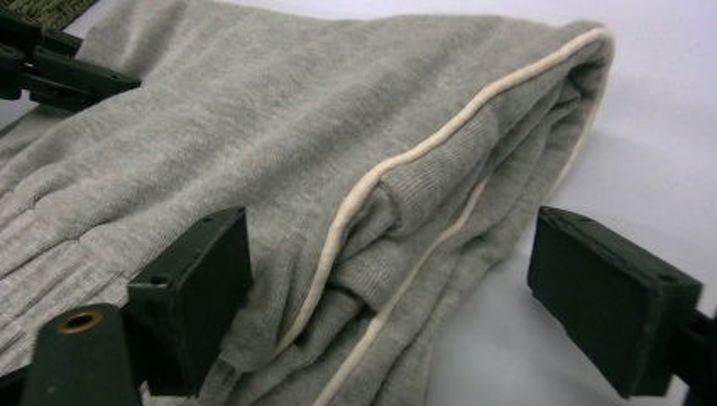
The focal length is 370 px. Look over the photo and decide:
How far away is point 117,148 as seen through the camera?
121 mm

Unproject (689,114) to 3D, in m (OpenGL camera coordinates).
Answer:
(0.112, 0.030, -0.123)

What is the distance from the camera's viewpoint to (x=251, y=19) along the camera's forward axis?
169mm

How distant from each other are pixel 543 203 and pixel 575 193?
0.42 inches

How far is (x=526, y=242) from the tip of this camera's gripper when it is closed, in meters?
0.044

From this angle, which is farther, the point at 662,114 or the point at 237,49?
the point at 237,49

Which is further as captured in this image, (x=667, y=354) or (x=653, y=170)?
(x=653, y=170)

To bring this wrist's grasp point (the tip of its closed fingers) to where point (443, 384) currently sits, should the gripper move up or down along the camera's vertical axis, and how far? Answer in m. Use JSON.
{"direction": "down", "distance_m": 0.041}

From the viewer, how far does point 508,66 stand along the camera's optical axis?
0.090 metres

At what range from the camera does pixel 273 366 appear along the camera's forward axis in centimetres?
7.8

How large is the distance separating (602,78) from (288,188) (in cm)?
9.7

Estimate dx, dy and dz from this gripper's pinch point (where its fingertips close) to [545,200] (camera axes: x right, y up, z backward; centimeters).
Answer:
(5.2, 0.9, -0.6)

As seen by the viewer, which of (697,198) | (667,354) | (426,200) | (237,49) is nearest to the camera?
(667,354)

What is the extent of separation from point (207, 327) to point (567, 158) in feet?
0.368

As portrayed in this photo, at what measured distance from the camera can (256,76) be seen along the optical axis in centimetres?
13.3

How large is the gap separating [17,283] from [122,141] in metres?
0.050

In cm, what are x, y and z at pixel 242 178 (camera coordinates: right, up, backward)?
(-3.0, 0.7, -9.5)

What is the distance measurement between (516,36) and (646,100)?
0.069m

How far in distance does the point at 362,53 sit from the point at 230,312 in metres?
0.096

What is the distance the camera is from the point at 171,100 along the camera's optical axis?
144 millimetres

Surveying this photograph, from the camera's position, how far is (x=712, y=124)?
11.9 centimetres

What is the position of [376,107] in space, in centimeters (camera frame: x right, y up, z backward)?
(0.6, 2.9, -11.1)

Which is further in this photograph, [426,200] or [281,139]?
[281,139]

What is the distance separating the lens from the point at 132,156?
11.5cm

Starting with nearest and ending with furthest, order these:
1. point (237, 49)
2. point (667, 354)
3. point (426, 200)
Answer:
1. point (667, 354)
2. point (426, 200)
3. point (237, 49)

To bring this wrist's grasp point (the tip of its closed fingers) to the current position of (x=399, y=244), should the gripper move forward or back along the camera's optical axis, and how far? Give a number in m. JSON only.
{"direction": "back", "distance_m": 0.024}

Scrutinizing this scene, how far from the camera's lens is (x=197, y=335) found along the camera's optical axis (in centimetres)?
6.3
